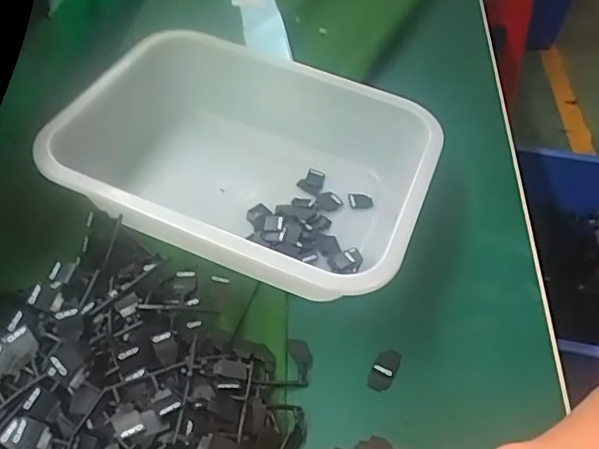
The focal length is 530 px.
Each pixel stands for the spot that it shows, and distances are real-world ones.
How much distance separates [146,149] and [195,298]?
0.543 feet

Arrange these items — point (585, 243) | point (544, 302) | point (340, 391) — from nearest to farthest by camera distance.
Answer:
point (340, 391) < point (544, 302) < point (585, 243)

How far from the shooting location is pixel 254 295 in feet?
1.16

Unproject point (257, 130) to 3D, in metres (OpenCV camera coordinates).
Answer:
(-0.035, -0.079, 0.444)

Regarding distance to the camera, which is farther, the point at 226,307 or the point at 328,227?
the point at 328,227

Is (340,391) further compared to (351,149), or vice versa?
(351,149)

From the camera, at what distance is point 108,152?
0.43 metres

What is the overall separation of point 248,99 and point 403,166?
0.14 metres

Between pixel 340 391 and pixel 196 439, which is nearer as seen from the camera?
pixel 196 439

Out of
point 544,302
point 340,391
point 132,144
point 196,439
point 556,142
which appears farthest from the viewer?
point 556,142

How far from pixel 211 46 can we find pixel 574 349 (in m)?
0.72

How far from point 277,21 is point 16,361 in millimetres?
413

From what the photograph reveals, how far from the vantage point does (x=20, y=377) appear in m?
0.29

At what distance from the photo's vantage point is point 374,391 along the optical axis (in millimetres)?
323

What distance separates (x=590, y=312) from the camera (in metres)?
0.97

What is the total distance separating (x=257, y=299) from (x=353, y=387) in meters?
0.08

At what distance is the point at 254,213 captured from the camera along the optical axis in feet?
1.31

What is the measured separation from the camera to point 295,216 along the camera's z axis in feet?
1.29

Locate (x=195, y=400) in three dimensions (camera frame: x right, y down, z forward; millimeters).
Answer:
(-55, 93, 280)

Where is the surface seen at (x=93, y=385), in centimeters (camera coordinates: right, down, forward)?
(-11.1, 8.6, 28.5)

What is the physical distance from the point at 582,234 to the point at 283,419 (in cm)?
101.5

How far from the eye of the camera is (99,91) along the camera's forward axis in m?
0.42

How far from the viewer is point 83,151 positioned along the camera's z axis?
16.64 inches
